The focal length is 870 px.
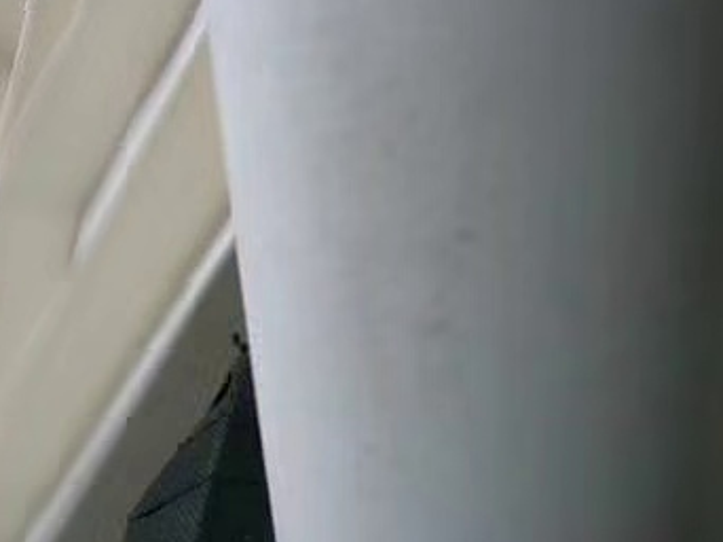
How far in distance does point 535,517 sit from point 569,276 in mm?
15

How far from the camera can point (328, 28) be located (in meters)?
0.049

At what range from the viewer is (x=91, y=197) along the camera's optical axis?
0.284 metres

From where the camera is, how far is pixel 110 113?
27.3 centimetres

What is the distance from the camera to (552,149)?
0.157ft

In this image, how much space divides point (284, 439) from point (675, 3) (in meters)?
0.036

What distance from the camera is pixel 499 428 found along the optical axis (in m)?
0.052

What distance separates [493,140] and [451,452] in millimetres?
19

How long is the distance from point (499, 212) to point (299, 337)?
16 mm

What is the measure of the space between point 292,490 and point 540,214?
0.082ft

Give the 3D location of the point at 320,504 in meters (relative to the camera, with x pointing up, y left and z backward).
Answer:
(-0.015, 0.003, -0.057)

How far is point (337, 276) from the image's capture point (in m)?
0.053

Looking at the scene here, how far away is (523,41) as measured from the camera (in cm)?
4.6

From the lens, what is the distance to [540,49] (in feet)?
0.151

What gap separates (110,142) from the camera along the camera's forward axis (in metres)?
0.276

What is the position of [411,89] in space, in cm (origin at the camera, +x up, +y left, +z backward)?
(1.0, -0.3, -4.8)

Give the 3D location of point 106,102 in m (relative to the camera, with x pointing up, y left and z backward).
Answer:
(0.053, 0.080, -0.273)
